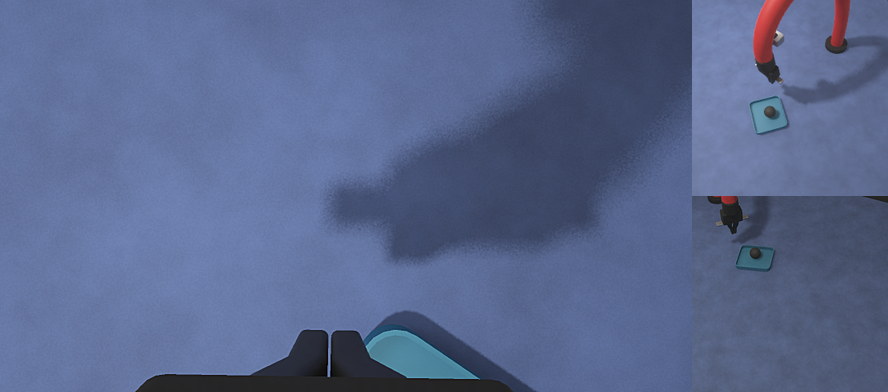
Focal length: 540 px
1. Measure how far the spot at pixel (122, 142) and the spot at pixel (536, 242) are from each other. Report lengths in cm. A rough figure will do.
19 cm.
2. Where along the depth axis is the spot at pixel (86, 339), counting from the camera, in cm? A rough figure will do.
23 cm.
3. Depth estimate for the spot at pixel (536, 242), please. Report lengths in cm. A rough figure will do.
24 cm.
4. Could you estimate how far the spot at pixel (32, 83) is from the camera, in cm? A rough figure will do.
24 cm.
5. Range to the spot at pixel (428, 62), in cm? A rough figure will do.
25 cm.
